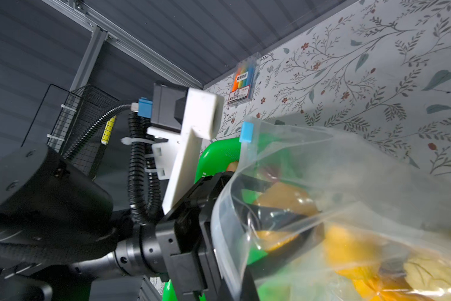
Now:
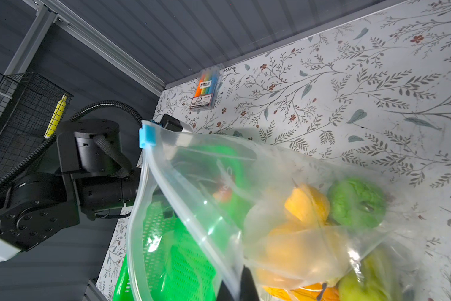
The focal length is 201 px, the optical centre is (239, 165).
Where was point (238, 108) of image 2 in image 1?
[278, 96]
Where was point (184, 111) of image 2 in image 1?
[223, 108]
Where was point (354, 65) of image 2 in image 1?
[427, 18]
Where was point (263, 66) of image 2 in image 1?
[305, 45]
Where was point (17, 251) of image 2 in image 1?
moved
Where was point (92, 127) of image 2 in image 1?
moved
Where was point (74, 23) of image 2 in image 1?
[121, 38]
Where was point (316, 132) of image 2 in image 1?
[379, 108]
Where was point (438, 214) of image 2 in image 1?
out of view
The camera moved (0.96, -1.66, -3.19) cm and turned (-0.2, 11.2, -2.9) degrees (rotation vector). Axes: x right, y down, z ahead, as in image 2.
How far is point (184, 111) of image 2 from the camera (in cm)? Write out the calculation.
Same point in image 1: (223, 108)
Lens distortion: small
Corrected for the turn = (223, 108) rotated by (0.2, -11.2, 2.9) degrees = (185, 103)
Disparity in y = 103 - 111 = -8 px, too small to triangulate
Estimated depth ≈ 67.5 cm
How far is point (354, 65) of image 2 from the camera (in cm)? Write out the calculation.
Same point in image 1: (427, 18)
Lens distortion: small, but non-square pixels can throw off triangulation
Estimated depth ≈ 37.1 cm
